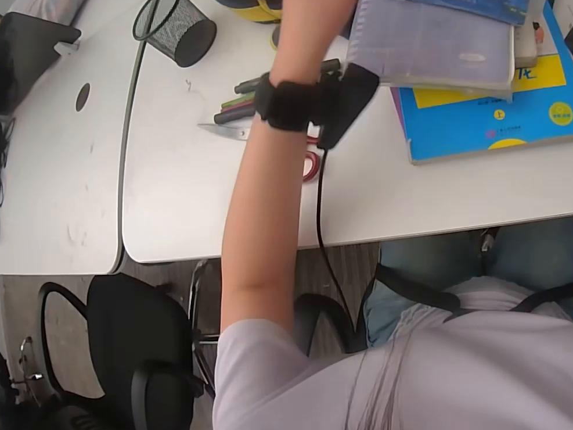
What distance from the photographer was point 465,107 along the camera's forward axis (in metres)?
0.29

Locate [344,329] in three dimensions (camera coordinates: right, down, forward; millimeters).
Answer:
(89, 191, 577)

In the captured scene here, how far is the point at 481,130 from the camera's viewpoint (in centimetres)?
27.8

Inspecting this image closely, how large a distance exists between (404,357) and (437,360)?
0.03m

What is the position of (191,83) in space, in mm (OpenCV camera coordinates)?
(-146, -177, 474)

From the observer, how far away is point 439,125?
0.975 ft

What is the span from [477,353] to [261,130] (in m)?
0.22

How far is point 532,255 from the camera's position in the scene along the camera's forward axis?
1.384 ft

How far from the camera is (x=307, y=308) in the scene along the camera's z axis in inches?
19.77

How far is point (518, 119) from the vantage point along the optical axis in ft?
0.86

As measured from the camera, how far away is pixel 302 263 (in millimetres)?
1089

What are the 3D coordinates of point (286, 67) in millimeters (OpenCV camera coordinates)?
(-5, -95, 224)

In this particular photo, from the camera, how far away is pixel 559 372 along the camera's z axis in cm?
15.2

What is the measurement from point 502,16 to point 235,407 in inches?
14.56

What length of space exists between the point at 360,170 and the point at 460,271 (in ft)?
0.89

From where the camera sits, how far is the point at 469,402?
16.3cm
